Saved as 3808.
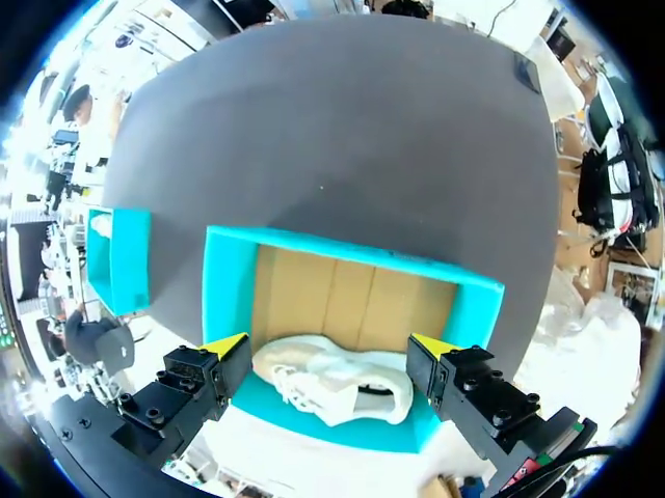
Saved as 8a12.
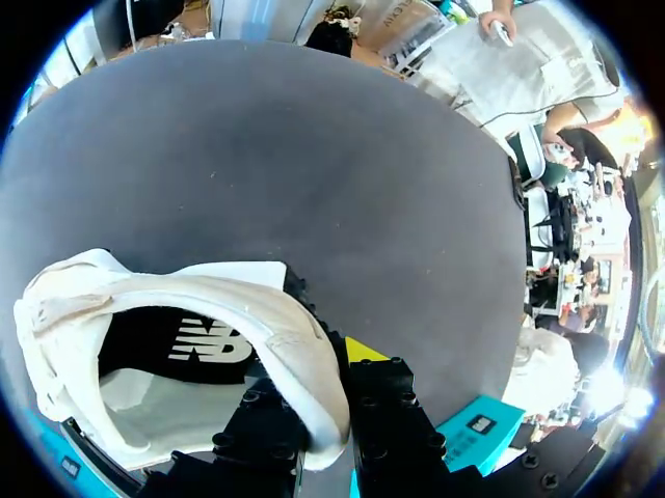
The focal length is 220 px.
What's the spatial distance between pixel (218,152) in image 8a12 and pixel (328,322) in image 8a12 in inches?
It comes to 8.0 in.
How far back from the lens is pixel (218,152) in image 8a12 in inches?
7.0 in, roughly.
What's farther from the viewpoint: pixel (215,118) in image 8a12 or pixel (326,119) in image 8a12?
I'd go with pixel (326,119) in image 8a12.
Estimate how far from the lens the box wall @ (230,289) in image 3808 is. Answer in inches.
About 12.8 in.
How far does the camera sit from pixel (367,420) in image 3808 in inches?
It's about 12.1 in away.
